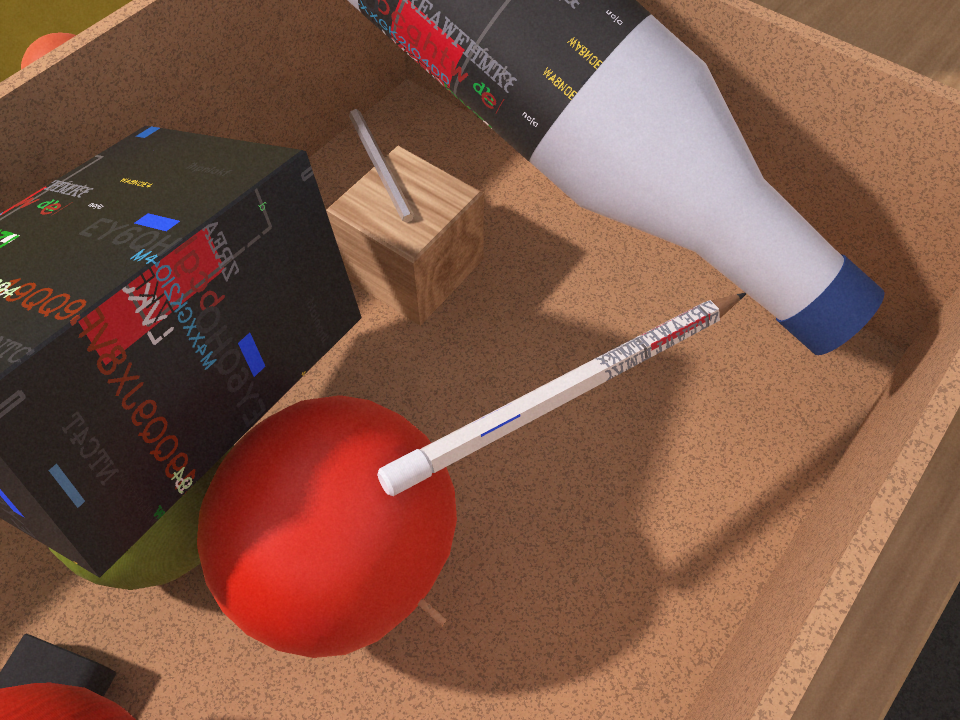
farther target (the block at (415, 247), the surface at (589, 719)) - the block at (415, 247)
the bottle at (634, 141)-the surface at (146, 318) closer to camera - the surface at (146, 318)
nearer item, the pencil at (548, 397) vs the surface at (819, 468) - the pencil at (548, 397)
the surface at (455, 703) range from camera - 11 inches
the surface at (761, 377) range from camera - 14 inches
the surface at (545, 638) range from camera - 12 inches
